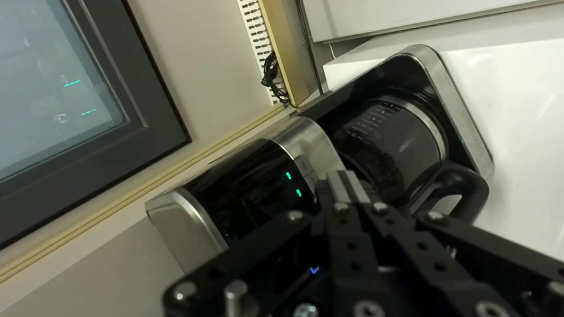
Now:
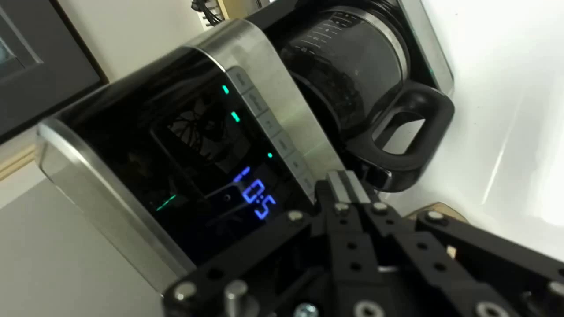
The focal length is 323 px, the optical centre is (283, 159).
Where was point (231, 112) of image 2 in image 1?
[296, 190]
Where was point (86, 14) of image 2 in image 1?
[183, 90]
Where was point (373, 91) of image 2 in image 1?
[413, 169]
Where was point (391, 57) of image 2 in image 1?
[430, 140]
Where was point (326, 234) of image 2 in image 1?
on the gripper
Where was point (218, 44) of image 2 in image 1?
[288, 137]
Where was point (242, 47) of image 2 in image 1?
[305, 140]
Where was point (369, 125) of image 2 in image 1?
[409, 198]
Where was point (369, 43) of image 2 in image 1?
[409, 129]
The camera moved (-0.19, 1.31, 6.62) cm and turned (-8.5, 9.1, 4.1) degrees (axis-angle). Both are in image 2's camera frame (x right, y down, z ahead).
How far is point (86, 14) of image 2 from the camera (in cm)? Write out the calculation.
Match in image 1: (183, 90)
Lens distortion: small
Without the rotation = (183, 90) rotated by (8.5, -9.1, -4.1) degrees = (110, 41)
Disparity in y = 41 - 14 = 27 px
Pixels from centre = 41 - 159 = -118 px
Depth = (focal length * move down - pixels from centre * move ahead) / disparity = (323 * 1.31 - (-118) * 6.62) / 27 = (423.13 - (-781.16)) / 27 = 1204.29 / 27 = 44.6 cm
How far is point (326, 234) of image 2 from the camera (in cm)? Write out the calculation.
Match in image 1: it moves with the camera, so can't triangulate
Estimated depth: about 11.4 cm
